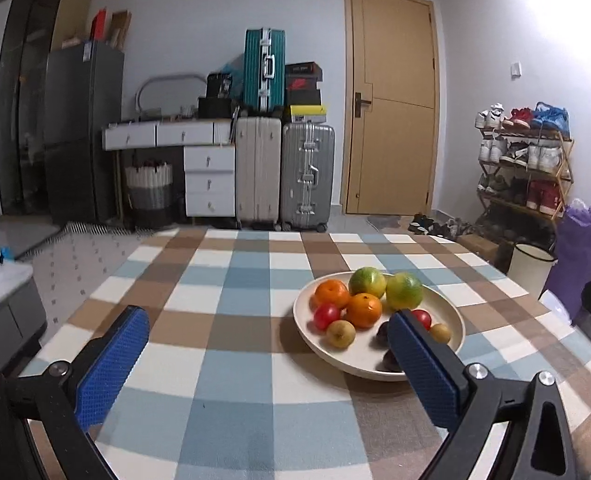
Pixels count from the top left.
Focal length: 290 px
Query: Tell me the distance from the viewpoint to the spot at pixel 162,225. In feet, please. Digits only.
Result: 6.3
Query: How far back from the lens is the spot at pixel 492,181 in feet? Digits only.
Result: 5.0
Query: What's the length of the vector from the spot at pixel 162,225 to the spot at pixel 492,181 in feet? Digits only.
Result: 7.6
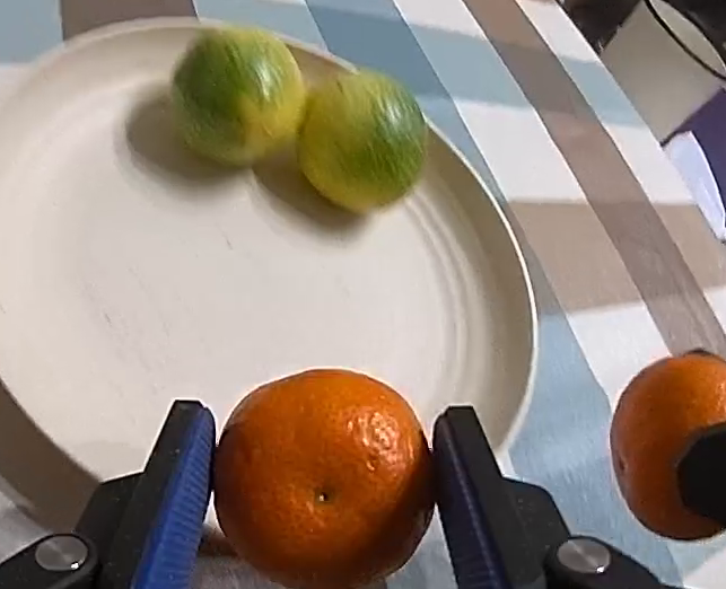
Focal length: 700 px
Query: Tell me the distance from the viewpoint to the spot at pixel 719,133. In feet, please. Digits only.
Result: 4.4
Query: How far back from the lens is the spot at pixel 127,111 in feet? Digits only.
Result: 0.8
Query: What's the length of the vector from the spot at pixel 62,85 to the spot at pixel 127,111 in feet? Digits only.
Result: 0.1
